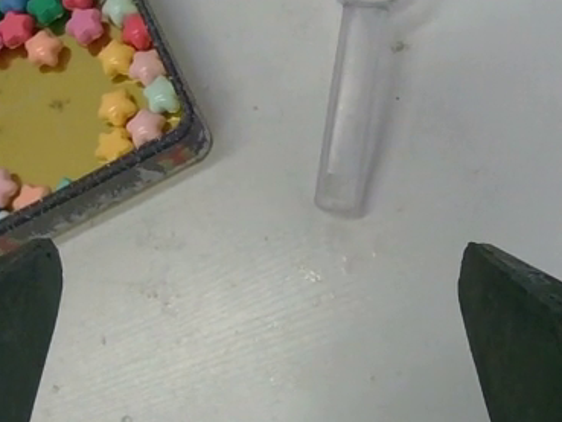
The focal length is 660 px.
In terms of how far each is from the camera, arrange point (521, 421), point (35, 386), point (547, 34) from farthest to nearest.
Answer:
point (547, 34)
point (35, 386)
point (521, 421)

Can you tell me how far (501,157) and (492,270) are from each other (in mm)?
253

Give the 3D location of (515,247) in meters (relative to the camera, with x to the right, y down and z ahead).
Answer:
(0.124, 0.019, 0.354)

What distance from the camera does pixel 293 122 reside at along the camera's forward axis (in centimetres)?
38.8

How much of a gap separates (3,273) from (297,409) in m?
0.260

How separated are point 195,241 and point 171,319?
0.046m

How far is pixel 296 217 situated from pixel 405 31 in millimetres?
128

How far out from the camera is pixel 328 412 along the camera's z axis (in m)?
0.352

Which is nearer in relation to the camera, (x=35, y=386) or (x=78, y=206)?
(x=35, y=386)

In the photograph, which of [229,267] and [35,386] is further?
[229,267]

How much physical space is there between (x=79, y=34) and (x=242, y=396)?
236 millimetres

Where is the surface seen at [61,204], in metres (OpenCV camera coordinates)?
(-0.118, -0.003, 0.356)

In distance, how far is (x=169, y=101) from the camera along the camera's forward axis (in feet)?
1.258

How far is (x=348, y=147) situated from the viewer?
366 millimetres

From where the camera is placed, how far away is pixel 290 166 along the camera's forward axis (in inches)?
15.05

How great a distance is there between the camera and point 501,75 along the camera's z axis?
1.227 feet

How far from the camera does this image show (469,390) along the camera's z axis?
34.4 centimetres

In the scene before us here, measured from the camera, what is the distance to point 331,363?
357 mm

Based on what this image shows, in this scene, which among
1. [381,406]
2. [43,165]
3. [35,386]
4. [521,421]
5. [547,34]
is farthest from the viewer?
[43,165]

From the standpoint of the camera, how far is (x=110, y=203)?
386 mm

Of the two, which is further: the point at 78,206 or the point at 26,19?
the point at 26,19

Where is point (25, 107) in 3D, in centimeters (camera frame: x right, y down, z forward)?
(-16.2, -6.6, 41.2)

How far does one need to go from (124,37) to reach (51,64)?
0.051 m
